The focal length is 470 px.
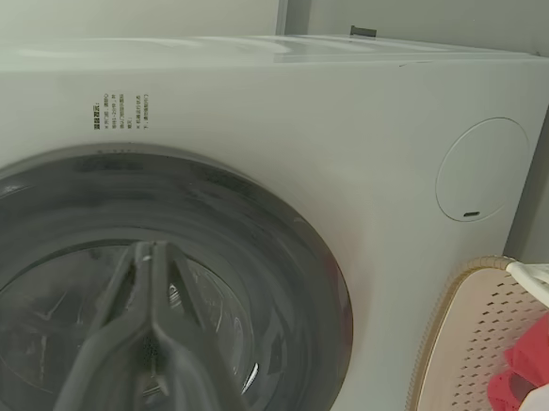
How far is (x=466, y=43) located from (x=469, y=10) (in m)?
0.041

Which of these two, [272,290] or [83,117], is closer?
[83,117]

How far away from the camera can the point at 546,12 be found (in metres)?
0.586

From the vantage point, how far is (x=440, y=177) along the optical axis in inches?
20.81

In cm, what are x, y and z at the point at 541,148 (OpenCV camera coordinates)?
(29.1, -6.1, 59.0)

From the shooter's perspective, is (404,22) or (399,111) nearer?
(399,111)

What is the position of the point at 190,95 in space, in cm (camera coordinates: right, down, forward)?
(-7.3, -9.5, 40.6)

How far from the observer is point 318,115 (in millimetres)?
457

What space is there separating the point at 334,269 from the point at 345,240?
37 mm

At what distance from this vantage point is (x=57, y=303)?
1.512 ft

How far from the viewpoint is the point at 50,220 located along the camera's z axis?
0.382 metres

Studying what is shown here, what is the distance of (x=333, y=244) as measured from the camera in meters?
0.512

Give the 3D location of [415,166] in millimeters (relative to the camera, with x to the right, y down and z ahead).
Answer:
(138, -37, 514)

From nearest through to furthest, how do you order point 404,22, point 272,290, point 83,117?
1. point 83,117
2. point 272,290
3. point 404,22

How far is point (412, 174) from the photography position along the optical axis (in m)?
0.515

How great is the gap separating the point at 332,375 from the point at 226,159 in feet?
0.898

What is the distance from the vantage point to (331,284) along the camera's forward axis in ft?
1.613

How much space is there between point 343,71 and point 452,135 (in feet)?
0.465

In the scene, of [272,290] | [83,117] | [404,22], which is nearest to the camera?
[83,117]

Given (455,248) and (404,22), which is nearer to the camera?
(455,248)

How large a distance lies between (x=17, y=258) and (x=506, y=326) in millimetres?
494

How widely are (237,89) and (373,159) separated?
0.158 m

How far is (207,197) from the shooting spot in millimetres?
417
